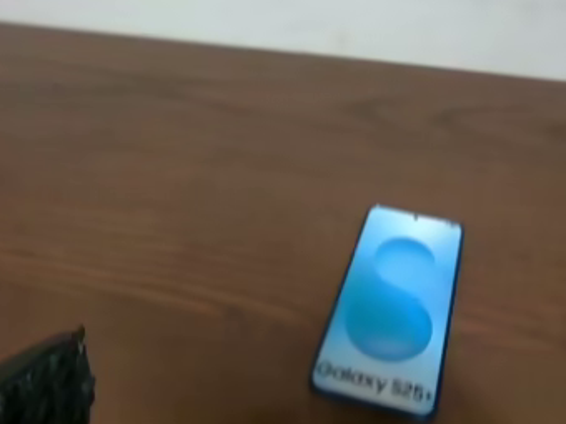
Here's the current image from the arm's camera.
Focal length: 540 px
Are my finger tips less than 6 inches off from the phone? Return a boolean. false
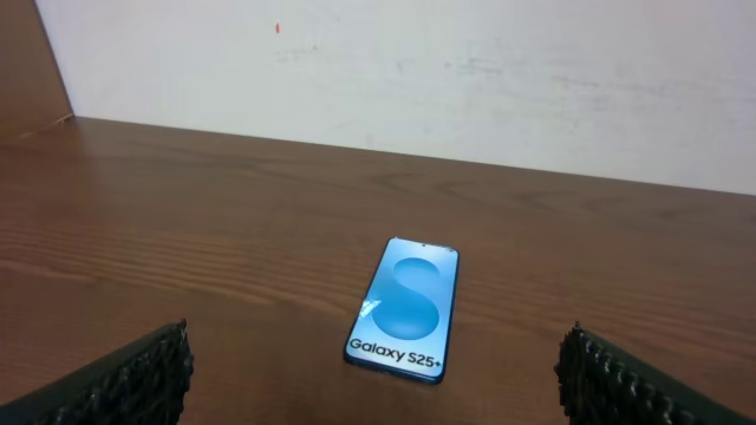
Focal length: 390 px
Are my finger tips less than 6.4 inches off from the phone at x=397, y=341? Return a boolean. false
